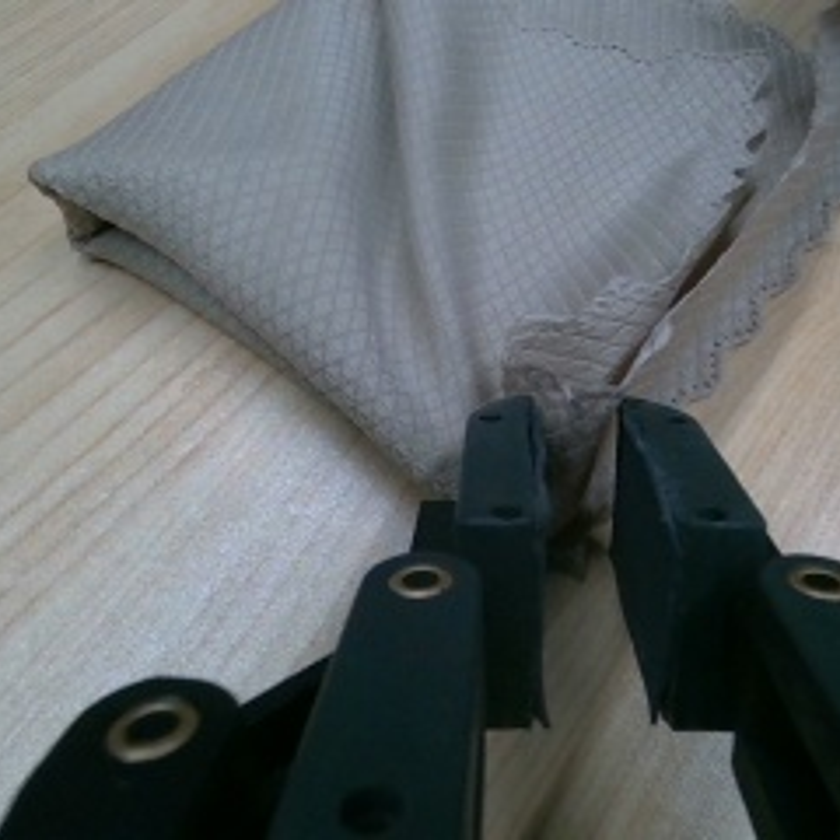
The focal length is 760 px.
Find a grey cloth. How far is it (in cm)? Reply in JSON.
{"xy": [442, 187], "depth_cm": 12.8}
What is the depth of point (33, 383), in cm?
12.4
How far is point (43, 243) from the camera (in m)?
0.138
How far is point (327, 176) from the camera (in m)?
0.108
